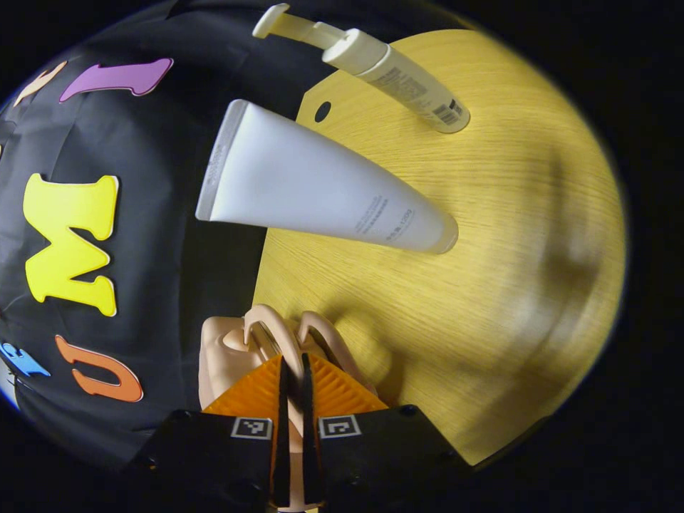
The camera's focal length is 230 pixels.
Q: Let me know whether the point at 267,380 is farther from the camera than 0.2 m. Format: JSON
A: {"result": false}
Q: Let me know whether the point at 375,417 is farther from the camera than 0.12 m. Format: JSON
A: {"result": false}
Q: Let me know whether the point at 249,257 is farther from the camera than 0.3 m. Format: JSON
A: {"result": true}
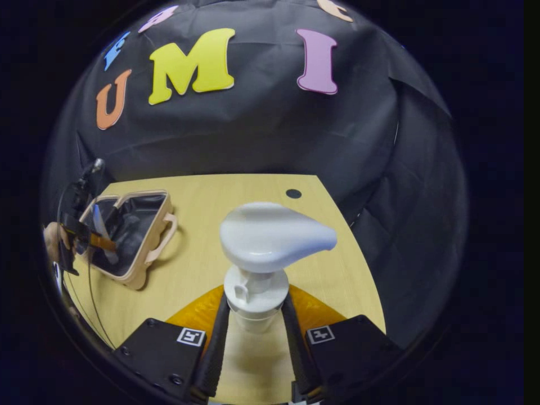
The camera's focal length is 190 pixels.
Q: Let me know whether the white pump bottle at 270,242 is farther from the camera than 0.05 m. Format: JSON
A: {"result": true}
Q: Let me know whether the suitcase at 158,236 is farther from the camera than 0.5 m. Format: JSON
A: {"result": false}
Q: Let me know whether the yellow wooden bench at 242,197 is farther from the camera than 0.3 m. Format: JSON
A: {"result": true}
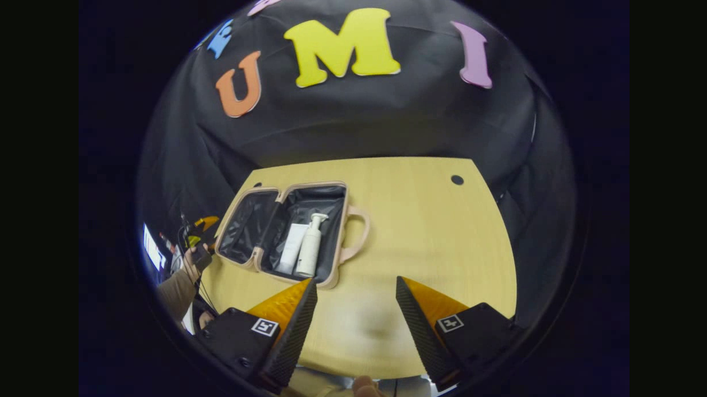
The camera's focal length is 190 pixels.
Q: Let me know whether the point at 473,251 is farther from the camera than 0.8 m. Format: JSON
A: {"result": false}
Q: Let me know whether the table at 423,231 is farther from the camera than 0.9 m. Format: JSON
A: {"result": false}
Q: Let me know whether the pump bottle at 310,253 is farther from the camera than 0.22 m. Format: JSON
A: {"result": true}
